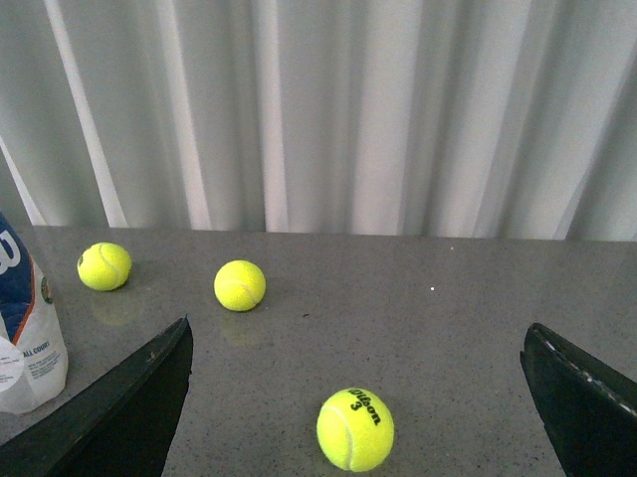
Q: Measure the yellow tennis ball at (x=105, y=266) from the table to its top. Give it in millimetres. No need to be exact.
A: 61 mm
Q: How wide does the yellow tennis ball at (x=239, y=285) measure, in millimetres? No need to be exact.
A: 66 mm
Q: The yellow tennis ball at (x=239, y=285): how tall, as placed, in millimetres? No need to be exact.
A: 61 mm
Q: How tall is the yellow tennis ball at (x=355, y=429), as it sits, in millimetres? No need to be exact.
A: 67 mm
